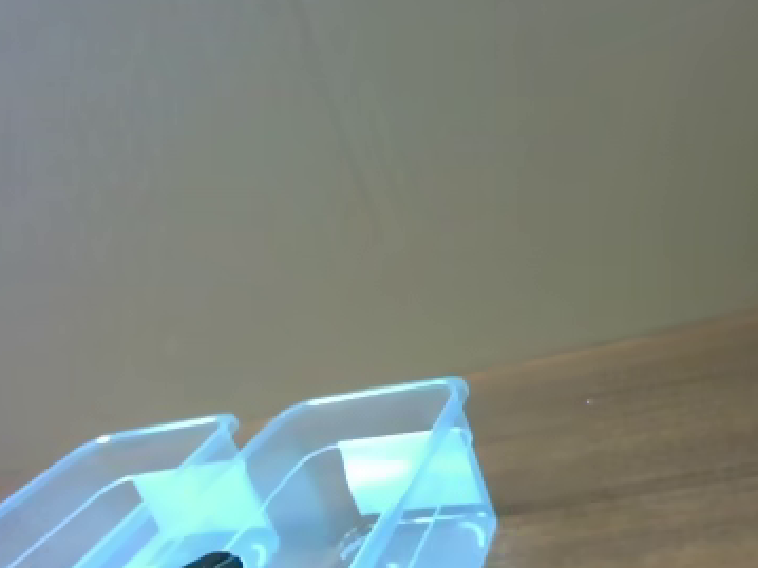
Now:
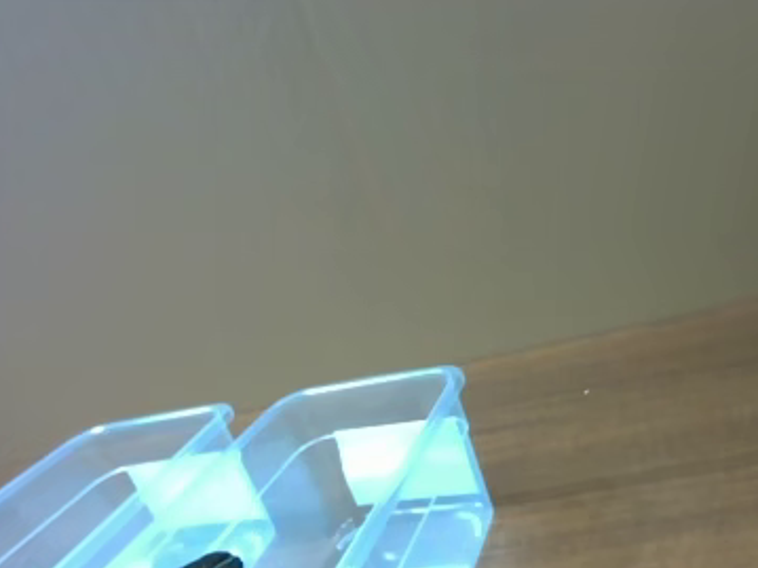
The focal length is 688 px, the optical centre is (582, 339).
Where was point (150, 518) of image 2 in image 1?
[157, 528]
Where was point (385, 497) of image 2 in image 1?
[391, 507]
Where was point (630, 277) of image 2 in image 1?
[632, 287]
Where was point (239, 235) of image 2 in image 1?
[245, 245]
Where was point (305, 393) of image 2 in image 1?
[309, 404]
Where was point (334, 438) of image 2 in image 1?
[338, 448]
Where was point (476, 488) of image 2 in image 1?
[479, 498]
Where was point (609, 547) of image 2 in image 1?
[612, 558]
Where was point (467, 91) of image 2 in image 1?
[471, 103]
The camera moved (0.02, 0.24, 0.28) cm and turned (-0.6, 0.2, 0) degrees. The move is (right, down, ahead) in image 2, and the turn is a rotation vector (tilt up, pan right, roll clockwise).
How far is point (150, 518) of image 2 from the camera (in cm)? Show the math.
Match in image 1: (157, 528)
Lens distortion: small
Corrected for the turn = (157, 528) rotated by (0.6, -0.2, 0) degrees = (155, 521)
Parallax in x = 155 - 150 = 5 px, too small to triangulate
Estimated depth ≈ 35.8 cm
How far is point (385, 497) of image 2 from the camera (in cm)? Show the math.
Match in image 1: (391, 507)
Lens distortion: small
Corrected for the turn = (391, 507) rotated by (0.6, -0.2, 0) degrees = (389, 500)
Parallax in x = 389 - 385 = 4 px, too small to triangulate
Estimated depth ≈ 29.8 cm
